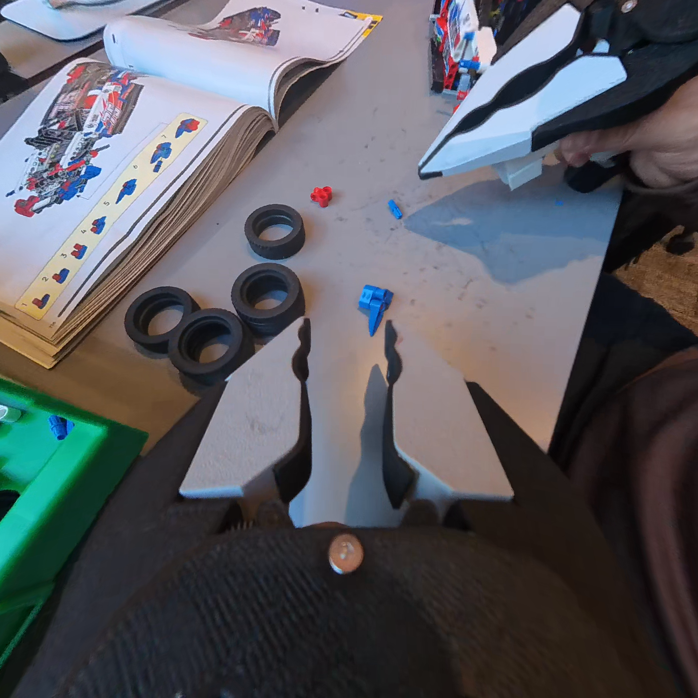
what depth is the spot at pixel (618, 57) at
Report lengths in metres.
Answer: 0.143 metres
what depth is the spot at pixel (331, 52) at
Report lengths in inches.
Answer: 13.2 inches
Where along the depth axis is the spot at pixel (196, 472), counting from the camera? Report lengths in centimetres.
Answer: 6.7 centimetres
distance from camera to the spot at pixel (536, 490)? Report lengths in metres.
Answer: 0.063 metres
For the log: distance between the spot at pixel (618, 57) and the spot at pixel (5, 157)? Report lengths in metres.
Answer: 0.426 metres
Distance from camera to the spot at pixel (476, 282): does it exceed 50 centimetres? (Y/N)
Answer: N
